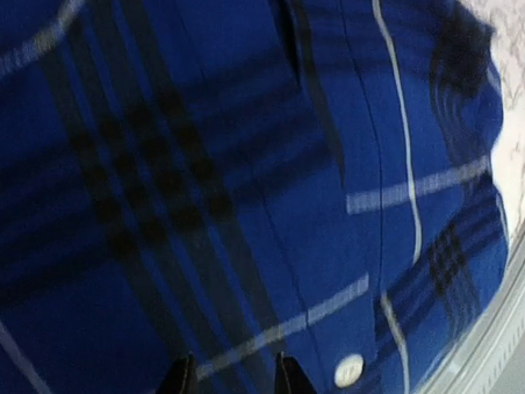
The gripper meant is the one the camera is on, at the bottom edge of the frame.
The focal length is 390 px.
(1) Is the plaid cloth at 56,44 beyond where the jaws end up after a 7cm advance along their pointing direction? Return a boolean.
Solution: False
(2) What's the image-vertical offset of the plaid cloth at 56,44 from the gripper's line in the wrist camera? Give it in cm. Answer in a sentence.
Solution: Viewed through the wrist-mounted camera, the plaid cloth at 56,44 is displaced vertically from the gripper's boresight by 7.7cm up.
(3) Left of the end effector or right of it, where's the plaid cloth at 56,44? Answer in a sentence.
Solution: From the hand's current position, the plaid cloth at 56,44 is to the left.
